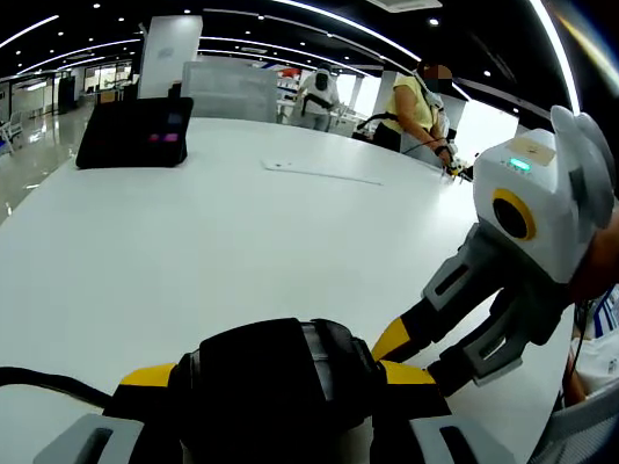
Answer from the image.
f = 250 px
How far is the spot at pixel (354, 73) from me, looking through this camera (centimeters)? 570 centimeters from the camera.
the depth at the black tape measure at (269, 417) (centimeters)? Roughly 6 centimeters.
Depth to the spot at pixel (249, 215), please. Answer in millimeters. 308 millimeters.
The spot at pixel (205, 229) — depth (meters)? That's 0.26 meters.
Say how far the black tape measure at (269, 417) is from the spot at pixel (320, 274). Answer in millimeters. 192 millimeters
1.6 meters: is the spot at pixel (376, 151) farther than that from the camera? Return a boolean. false
